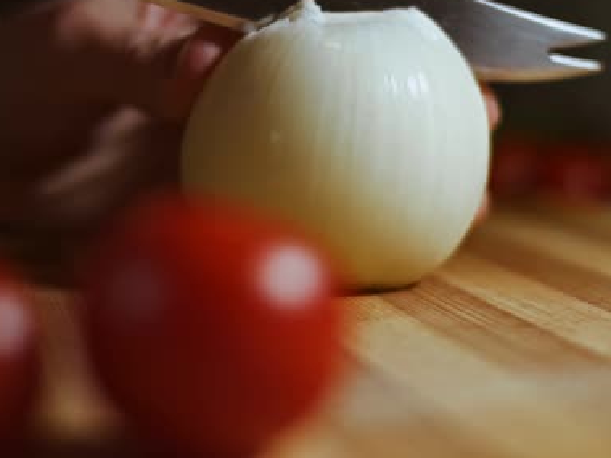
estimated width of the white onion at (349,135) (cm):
7.2
